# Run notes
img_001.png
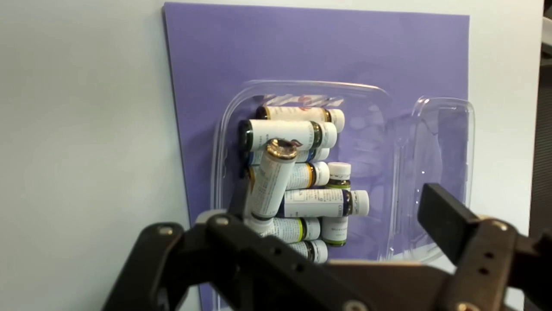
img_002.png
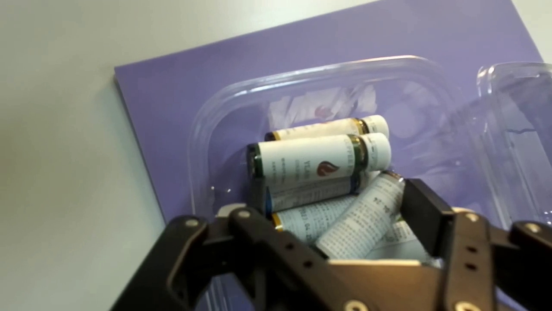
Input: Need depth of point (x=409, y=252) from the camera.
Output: 0.163 m
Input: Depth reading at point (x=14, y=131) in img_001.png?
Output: 0.210 m
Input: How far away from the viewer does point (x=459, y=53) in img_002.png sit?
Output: 0.250 m
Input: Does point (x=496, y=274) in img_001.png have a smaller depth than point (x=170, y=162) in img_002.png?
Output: yep
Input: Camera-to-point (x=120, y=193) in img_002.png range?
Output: 0.184 m
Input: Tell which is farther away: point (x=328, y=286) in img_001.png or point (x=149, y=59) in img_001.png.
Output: point (x=149, y=59) in img_001.png
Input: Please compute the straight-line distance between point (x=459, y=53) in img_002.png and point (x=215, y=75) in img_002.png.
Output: 0.191 m
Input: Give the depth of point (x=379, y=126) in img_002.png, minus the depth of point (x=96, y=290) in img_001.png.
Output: -0.058 m
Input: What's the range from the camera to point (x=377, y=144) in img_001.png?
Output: 0.324 m
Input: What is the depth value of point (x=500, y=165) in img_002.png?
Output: 0.238 m
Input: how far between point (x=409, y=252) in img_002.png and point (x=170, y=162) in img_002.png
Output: 0.143 m
